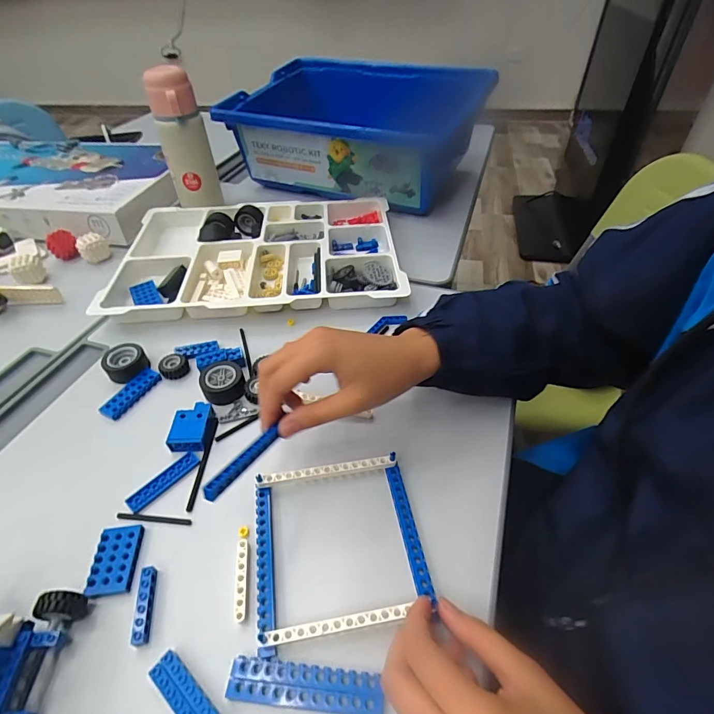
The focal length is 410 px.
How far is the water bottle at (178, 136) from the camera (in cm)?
64.3
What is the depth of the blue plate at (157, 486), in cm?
35.8
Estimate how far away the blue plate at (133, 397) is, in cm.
42.7
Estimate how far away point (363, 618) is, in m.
0.302
